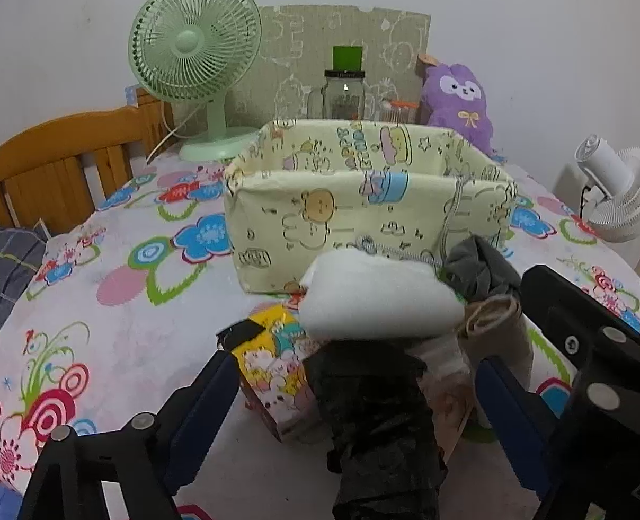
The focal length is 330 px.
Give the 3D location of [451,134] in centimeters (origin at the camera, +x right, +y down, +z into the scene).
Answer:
(13.3, -13.1, 30.1)

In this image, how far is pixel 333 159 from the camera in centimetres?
32.5

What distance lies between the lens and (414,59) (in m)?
0.583

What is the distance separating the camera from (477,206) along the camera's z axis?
0.632ft

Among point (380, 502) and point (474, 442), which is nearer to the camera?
point (380, 502)

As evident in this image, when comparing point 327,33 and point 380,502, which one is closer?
point 380,502

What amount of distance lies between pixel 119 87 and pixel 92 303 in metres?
0.615

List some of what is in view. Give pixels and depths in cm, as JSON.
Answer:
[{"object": "table", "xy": [151, 335], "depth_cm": 21.6}, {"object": "yellow cloth box", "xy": [353, 208], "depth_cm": 19.9}, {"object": "white folded cloth", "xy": [379, 298], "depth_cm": 14.0}]

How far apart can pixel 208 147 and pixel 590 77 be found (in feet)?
3.148

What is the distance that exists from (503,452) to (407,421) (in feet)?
0.258

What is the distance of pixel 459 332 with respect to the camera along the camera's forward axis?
119 millimetres

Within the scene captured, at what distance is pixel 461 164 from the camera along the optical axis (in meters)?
0.267

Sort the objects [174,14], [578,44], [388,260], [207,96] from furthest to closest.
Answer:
1. [578,44]
2. [207,96]
3. [174,14]
4. [388,260]

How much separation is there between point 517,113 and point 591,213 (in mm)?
320

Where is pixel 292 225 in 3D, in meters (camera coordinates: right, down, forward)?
(-0.017, -0.022, 0.206)

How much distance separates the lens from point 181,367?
194 millimetres

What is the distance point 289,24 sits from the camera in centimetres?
54.2

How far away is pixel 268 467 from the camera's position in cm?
14.2
